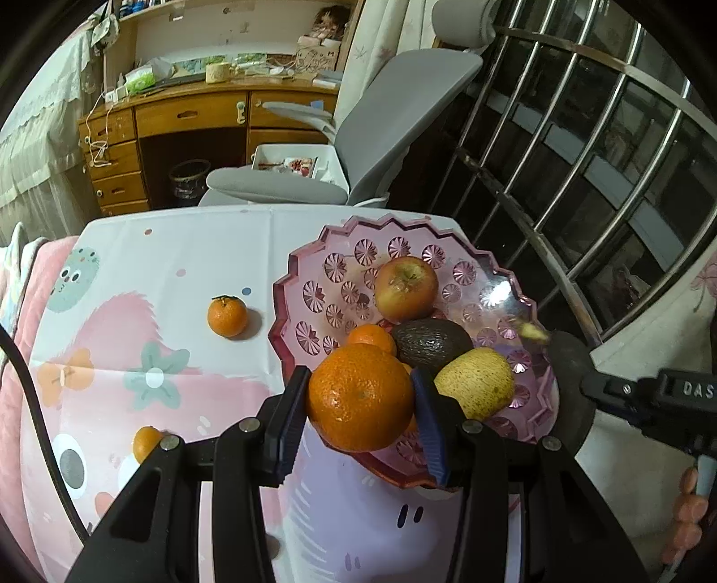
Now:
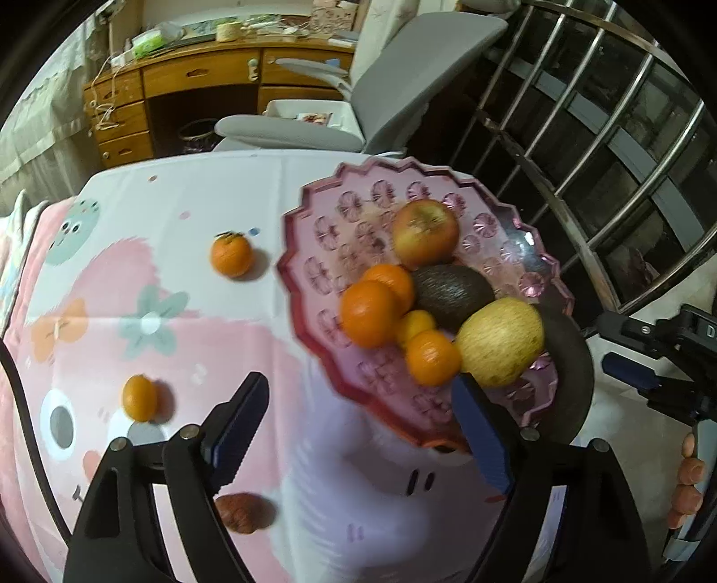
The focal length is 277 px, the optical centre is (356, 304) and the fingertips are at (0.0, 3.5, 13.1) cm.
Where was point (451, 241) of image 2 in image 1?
[429, 295]
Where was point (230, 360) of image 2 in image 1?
[231, 413]
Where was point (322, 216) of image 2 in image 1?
[309, 281]
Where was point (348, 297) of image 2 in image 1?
[334, 358]
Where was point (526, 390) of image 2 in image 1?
[506, 428]
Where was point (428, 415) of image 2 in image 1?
[410, 459]
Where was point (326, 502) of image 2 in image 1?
[324, 537]
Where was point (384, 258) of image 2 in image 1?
[368, 313]
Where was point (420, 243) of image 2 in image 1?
[400, 300]
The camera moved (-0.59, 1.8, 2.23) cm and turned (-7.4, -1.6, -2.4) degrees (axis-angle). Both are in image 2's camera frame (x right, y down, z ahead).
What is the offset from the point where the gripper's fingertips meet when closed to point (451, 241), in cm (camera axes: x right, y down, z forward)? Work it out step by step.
In image 1: (429, 295)
Lens distortion: too large to triangulate
Depth ~ 23.0 cm
Right of the camera ~ 8.3 cm
Down from the camera ~ -5.6 cm
Offset = (right, down, depth) - fingertips = (8.3, -5.6, 23.0) - (0.0, 3.5, 13.1) = (8.3, -9.1, 9.9) cm
Between the fingers? no
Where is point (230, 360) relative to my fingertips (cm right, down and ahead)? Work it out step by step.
In image 1: (231, 413)
Lens distortion: too large to triangulate
Depth ~ 19.8 cm
Right of the camera ~ -9.9 cm
Down from the camera ~ 4.4 cm
Offset = (right, down, depth) - fingertips = (-9.9, 4.4, 19.8) - (0.0, 3.5, 13.1) = (-9.9, 0.9, 6.7) cm
Between the fingers? no
